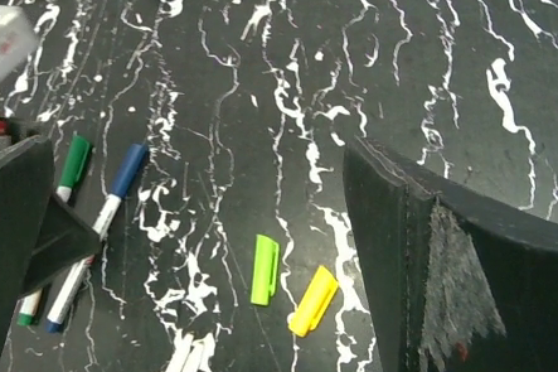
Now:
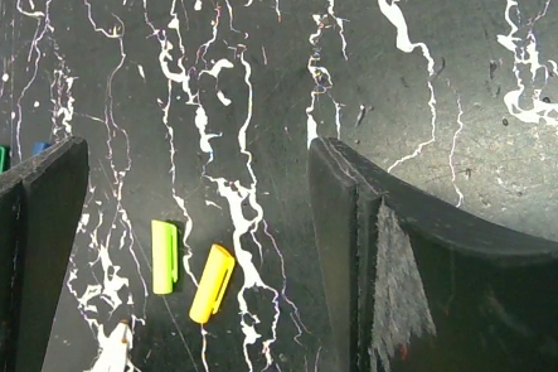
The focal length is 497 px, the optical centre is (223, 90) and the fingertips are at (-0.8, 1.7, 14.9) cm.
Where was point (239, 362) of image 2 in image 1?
out of view
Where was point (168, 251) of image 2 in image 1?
[268, 266]
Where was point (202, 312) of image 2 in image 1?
[301, 326]
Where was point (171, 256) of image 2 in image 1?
[271, 271]
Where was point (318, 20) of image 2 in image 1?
[433, 91]
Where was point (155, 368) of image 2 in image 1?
out of view
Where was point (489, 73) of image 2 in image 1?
out of view
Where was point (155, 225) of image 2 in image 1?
[260, 239]
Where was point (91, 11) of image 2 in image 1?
[205, 38]
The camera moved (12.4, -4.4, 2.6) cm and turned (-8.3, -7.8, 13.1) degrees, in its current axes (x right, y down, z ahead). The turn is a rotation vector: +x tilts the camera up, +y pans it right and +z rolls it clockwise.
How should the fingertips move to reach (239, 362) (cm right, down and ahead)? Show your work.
In image 1: out of view, so can't triangulate
Estimated depth ~ 26.4 cm
Right of the camera ~ 0.9 cm
Down from the camera ~ 14.6 cm
Offset = (right, down, depth) - fingertips = (0.9, 14.6, 26.4) - (-0.8, 1.7, 14.9) = (1.7, 12.9, 11.5) cm
Would the fingertips close on that exact spot? no
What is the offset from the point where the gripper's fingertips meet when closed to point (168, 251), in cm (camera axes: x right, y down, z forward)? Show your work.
In image 1: (268, 266)
Lens distortion: small
Without the rotation = (268, 266) rotated by (8.3, 7.8, -13.1) degrees = (365, 170)
Parallax in x = 365 - 168 = 197 px
Pixels from centre = 365 - 223 = 142 px
Depth = (focal length * move right - pixels from centre * move ahead) / parallax = (497 * 12.4 - 142 * 2.6) / 197 = (6162.8 - 369.2) / 197 = 5793.6 / 197 = 29.4 cm
Right of the camera = (x - centre x) * depth / focal length = (168 - 223) * 29.4 / 497 = -3.3 cm
Down from the camera = (y - centre y) * depth / focal length = (251 - 90) * 29.4 / 497 = 9.5 cm
Offset = (right, down, depth) - fingertips = (-3.3, 9.5, 29.4) - (-0.8, 1.7, 14.9) = (-2.5, 7.8, 14.5) cm
Would the fingertips close on that exact spot? no
